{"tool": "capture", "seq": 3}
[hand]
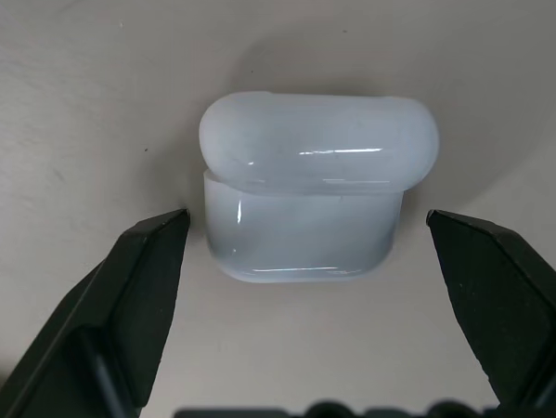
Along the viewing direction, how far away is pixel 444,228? Approximately 9.6 cm.
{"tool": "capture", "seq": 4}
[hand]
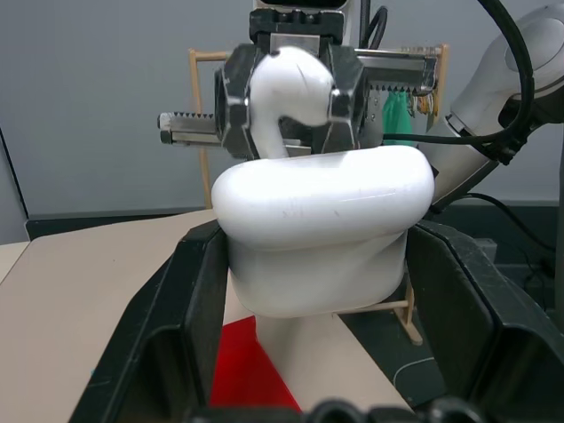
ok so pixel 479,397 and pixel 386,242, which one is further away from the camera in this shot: Pixel 386,242.
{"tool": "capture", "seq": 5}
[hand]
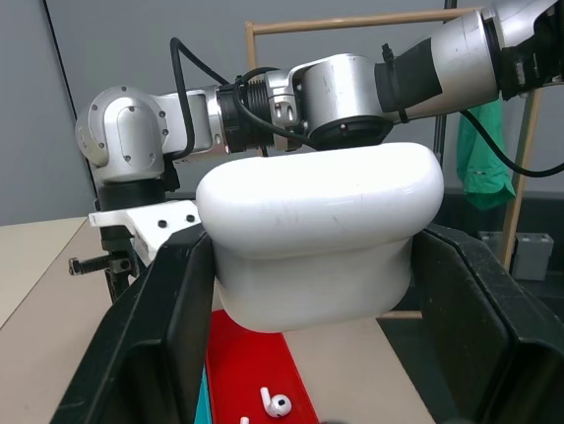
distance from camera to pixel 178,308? Approximately 6.7 cm.
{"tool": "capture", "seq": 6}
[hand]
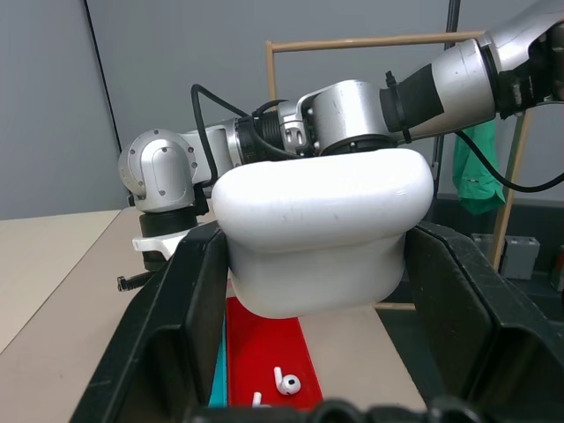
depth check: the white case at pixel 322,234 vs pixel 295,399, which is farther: Pixel 295,399.
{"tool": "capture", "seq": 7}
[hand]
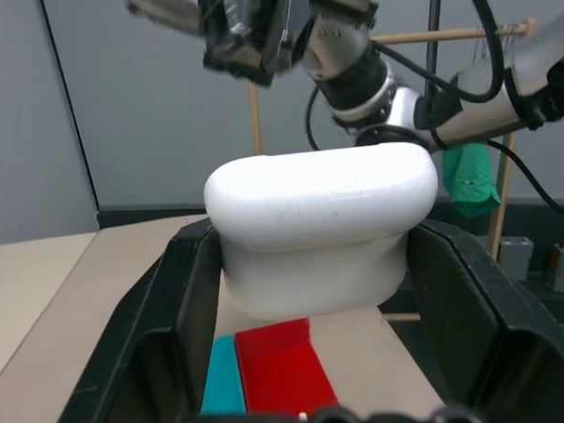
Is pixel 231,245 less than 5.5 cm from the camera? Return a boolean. False
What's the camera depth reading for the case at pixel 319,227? Approximately 7.9 cm.
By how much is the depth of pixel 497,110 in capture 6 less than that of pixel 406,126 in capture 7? 7.1 cm.
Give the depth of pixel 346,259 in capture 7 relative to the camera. Approximately 9.2 cm.
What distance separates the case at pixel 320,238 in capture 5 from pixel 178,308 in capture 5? Approximately 3.1 cm.
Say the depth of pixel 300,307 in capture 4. Approximately 9.2 cm.
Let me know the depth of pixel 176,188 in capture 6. Approximately 31.3 cm.
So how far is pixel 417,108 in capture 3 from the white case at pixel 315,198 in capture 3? Approximately 3.1 cm.
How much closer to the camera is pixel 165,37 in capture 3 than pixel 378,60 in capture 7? 24.3 cm.
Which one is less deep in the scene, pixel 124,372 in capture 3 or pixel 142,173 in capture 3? Pixel 124,372 in capture 3.
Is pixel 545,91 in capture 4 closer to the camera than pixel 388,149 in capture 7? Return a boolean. False
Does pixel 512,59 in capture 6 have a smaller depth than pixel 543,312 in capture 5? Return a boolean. False
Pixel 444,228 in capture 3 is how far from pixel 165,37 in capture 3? Approximately 8.6 cm.
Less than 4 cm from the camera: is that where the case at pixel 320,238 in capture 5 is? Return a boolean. False
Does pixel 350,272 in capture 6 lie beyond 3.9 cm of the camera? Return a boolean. True
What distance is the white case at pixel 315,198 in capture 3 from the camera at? Approximately 8.1 cm.
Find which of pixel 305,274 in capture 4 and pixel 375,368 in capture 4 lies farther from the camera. Pixel 375,368 in capture 4.
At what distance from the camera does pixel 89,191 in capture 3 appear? Approximately 10.2 cm.
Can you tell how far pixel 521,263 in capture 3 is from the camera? Approximately 7.0 cm.
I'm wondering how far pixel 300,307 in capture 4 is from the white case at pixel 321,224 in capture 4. Approximately 2.7 cm.
